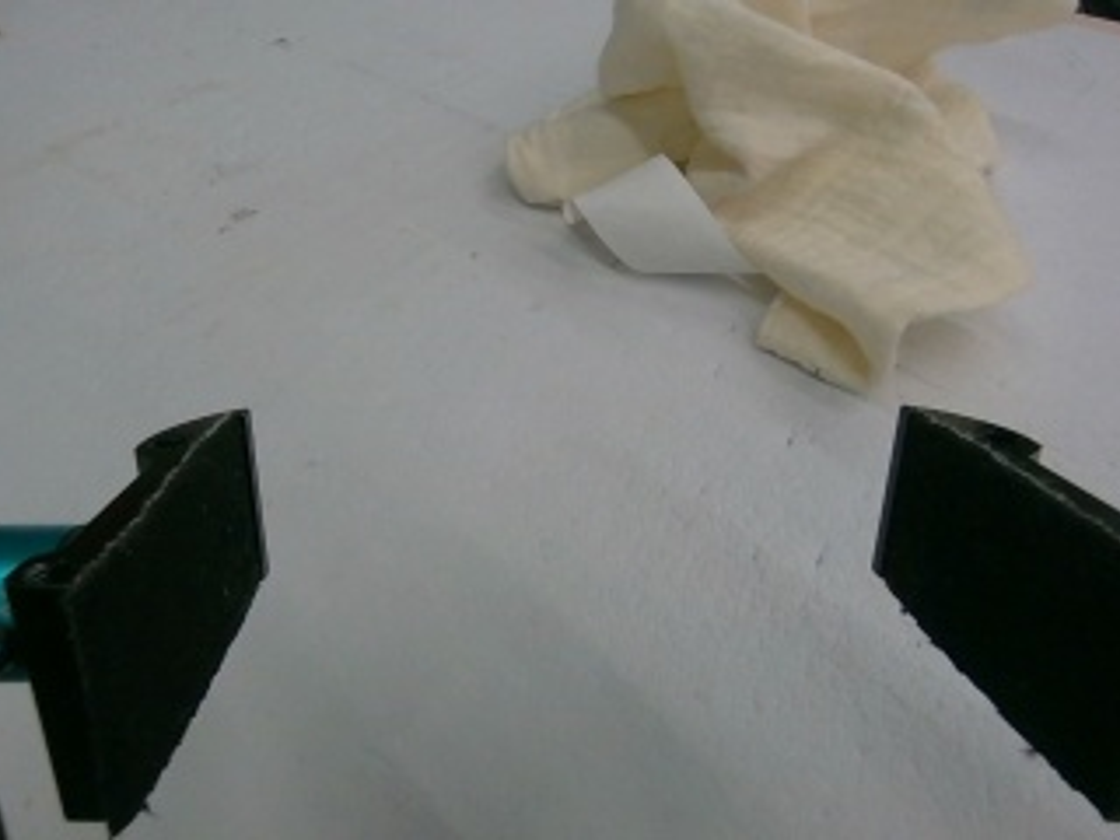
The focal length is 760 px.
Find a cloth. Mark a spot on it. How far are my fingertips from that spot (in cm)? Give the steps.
Where the fingertips would meet: pixel (549, 463), depth ~ 11.2 cm
Cloth: pixel (813, 159), depth ~ 22.0 cm
Ahead = object depth - fingertip depth = 22.0 - 11.2 = 10.8 cm
Right of the fingertips ~ 8.6 cm
Down from the fingertips ~ -8.2 cm
Total distance = sqrt(ahead**2 + right**2 + down**2) = sqrt(10.8**2 + 8.6**2 + (-8.2)**2) = 16.1 cm
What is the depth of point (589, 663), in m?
0.15
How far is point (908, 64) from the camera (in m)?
0.25
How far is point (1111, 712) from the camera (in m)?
0.07
